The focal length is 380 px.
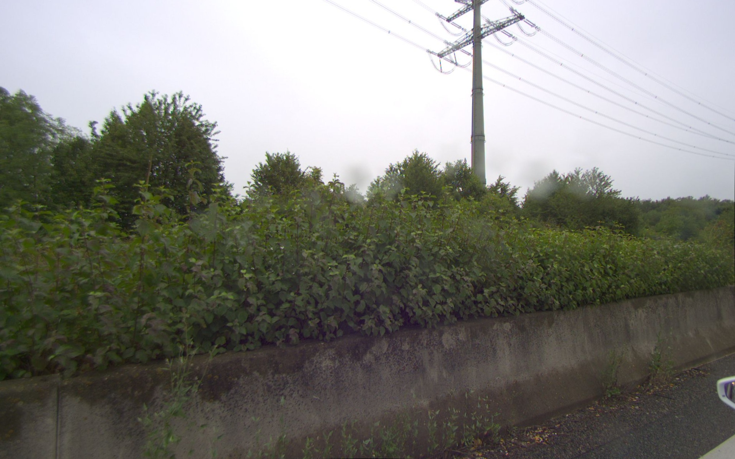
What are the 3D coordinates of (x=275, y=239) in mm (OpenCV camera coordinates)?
(-624, 46, 2485)

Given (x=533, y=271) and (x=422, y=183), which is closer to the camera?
(x=533, y=271)

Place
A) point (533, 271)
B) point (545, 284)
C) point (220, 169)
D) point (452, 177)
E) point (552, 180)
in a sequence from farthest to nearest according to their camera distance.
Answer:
1. point (552, 180)
2. point (452, 177)
3. point (220, 169)
4. point (533, 271)
5. point (545, 284)

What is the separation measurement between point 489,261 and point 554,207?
160ft

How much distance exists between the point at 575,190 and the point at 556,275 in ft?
140

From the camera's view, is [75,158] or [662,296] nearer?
[662,296]

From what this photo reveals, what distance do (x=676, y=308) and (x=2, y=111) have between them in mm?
32810

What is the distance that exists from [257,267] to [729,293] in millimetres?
6897

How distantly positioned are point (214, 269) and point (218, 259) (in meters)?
0.08

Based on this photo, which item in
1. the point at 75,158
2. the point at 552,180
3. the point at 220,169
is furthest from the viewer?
the point at 552,180

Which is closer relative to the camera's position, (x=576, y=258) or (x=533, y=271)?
(x=533, y=271)

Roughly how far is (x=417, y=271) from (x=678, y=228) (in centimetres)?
6421

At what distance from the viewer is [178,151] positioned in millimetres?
25240

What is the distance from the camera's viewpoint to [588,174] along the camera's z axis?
134 feet

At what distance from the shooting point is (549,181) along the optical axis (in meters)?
47.7

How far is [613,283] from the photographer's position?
390cm

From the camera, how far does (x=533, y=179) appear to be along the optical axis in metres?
48.4

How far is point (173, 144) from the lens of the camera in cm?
2547

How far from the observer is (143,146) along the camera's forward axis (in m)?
23.6

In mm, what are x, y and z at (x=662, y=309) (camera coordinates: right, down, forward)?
(3523, 893, 4539)

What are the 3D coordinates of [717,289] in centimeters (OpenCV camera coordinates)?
(499, 79, 542)

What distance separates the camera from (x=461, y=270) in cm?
324

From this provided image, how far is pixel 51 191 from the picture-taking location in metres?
24.6
